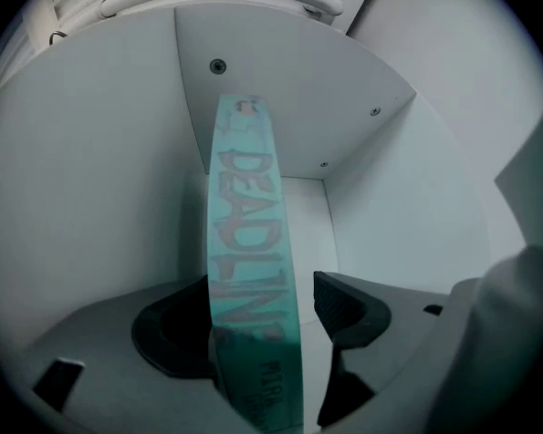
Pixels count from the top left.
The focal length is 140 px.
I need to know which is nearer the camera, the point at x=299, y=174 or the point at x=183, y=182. point at x=183, y=182
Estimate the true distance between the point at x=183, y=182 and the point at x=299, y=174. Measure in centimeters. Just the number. 21.2
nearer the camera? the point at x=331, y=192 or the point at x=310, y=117 point at x=310, y=117
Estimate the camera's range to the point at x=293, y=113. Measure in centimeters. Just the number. 13.0
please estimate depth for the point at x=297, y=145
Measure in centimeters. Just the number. 18.3
